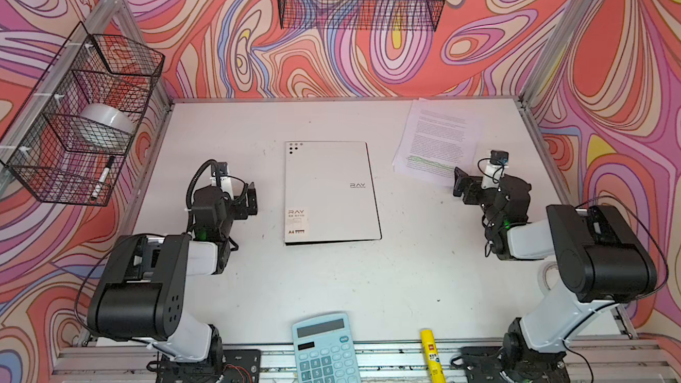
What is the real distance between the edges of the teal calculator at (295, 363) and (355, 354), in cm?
11.9
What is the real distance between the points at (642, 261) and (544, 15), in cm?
79.1
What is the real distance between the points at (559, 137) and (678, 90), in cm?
39.3
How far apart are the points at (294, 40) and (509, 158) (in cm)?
66.5
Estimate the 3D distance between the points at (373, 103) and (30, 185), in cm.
92.7
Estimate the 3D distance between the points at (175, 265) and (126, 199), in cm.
66.6
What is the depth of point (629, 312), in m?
0.86
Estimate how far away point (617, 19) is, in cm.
86.7
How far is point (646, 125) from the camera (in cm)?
79.9
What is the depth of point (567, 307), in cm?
54.6
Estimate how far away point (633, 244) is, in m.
0.50
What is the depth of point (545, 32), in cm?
110.3
